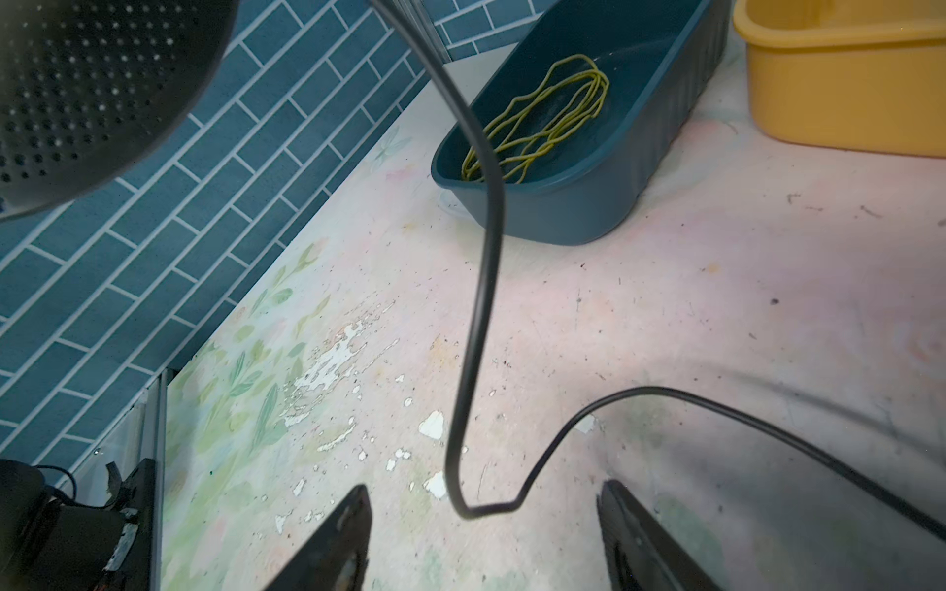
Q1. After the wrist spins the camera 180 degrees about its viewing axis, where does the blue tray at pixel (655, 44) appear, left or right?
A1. Left

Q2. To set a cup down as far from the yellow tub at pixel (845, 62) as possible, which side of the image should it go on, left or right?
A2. Left

